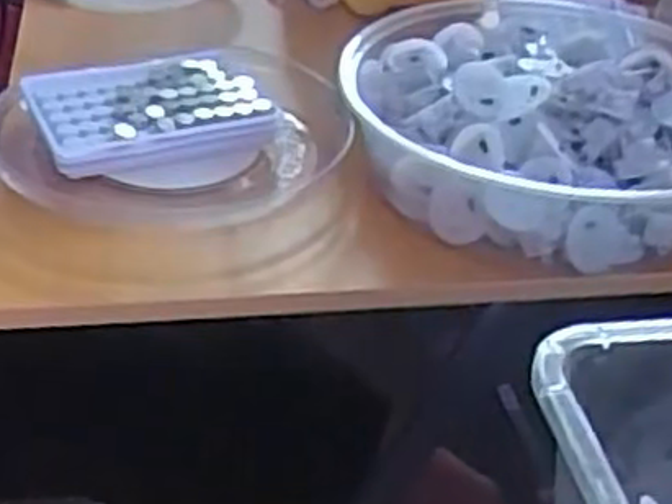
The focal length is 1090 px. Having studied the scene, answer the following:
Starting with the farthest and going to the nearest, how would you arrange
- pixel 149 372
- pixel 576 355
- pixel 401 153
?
1. pixel 149 372
2. pixel 401 153
3. pixel 576 355

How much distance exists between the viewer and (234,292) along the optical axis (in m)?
0.525

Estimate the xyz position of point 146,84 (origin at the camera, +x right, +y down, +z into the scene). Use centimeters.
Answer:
(-11.4, -10.1, 64.7)

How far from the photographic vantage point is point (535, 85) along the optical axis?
62.1 cm

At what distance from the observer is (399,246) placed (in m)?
0.565

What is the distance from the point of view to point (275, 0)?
0.871 metres

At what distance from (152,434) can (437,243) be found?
0.875 feet

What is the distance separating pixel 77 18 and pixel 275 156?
295mm

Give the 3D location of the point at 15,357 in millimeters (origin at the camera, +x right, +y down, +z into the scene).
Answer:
(-196, 65, 664)

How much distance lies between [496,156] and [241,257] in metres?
0.137

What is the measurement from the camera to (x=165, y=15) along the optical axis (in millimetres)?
837

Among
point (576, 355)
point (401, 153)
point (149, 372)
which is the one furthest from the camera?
point (149, 372)

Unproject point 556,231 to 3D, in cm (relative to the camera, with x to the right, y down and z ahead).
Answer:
(11.2, -1.0, 55.5)

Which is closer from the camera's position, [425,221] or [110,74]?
[425,221]

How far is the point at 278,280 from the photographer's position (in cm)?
53.1

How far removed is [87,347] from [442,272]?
249mm

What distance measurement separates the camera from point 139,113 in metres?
0.611

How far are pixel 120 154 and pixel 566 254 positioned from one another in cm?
24.6

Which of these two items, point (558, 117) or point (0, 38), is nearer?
point (558, 117)

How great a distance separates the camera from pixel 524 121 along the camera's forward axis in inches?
23.33

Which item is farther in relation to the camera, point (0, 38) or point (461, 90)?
point (0, 38)

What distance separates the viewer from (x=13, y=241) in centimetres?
54.1

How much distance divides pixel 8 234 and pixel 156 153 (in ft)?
0.326
